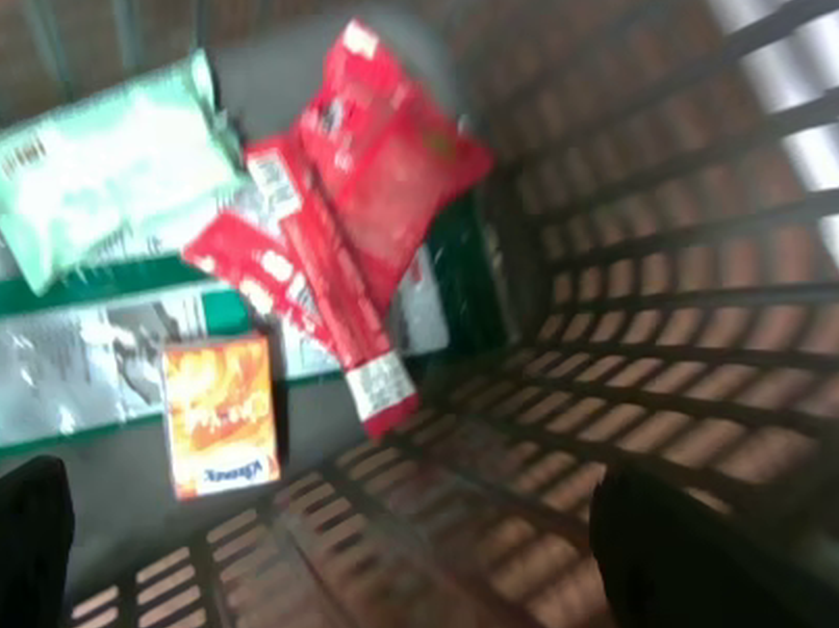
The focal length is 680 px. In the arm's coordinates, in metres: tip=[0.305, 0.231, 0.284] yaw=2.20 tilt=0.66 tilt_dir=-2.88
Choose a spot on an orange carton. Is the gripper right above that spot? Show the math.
Orange carton: at (219, 373)
Going straight down, the gripper lands at: (192, 399)
Error right in the image ≈ 0.012 m
Error up in the image ≈ 0.013 m
Image right, in the arm's axes = (cos(yaw), sin(yaw)) = (cos(2.20), sin(2.20)) = (-0.589, 0.808)
Image up, in the arm's axes = (-sin(yaw), cos(yaw)) = (-0.808, -0.589)
Move = error right · image right + error up · image up = 0.012 · (-0.589, 0.808) + 0.013 · (-0.808, -0.589) = (-0.018, 0.002) m
Goal = tip + move = (0.305, 0.231) + (-0.018, 0.002) = (0.287, 0.233) m
Distance to move = √((-0.018)² + 0.002²) = 0.018 m
Lined up (within 0.02 m)? 0.018 < 0.02, so yes
